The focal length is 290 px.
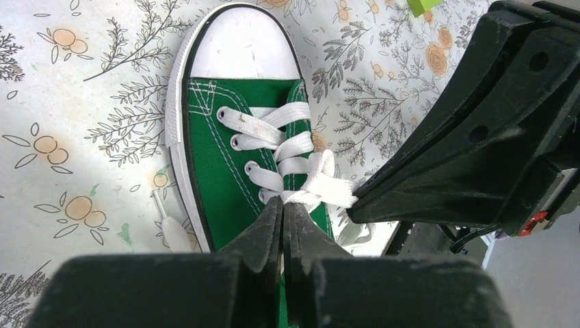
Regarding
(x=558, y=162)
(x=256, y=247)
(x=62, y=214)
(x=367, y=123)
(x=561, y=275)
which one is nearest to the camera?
(x=256, y=247)

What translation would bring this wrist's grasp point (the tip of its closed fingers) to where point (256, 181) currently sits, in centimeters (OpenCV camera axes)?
(-1.7, -1.1, 1.0)

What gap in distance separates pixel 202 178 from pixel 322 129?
11.9cm

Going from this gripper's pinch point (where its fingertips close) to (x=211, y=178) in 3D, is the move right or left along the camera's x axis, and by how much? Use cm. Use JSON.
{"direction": "left", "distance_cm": 4.3}

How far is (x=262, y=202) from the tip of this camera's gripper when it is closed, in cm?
2.3

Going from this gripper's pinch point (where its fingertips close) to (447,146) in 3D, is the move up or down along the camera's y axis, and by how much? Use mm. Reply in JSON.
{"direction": "up", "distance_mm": 28}

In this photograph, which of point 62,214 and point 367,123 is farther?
point 367,123

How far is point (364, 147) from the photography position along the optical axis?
0.885ft

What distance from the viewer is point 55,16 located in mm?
161

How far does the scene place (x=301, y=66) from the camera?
9.60 inches

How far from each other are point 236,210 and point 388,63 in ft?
0.754

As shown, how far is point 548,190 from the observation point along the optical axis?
13.0cm

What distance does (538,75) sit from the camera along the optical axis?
0.359ft

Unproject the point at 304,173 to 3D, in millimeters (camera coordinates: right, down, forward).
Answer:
(7, 4, 162)

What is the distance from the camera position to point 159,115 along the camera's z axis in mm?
183

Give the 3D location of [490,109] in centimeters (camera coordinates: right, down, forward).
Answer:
(8.6, -2.5, 12.6)

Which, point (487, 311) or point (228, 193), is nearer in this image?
point (487, 311)

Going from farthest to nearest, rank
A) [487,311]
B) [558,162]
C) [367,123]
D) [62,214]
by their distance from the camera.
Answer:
[367,123], [62,214], [558,162], [487,311]

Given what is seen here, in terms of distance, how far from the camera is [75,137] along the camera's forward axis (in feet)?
0.523

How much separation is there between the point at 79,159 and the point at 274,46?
0.423ft

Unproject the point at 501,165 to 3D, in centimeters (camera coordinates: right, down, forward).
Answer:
(10.3, -0.1, 14.4)

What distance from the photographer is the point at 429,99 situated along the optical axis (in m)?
0.330

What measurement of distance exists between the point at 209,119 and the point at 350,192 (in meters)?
0.090

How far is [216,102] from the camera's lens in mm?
165

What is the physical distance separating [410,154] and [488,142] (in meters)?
0.036

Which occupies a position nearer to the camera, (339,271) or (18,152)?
(339,271)
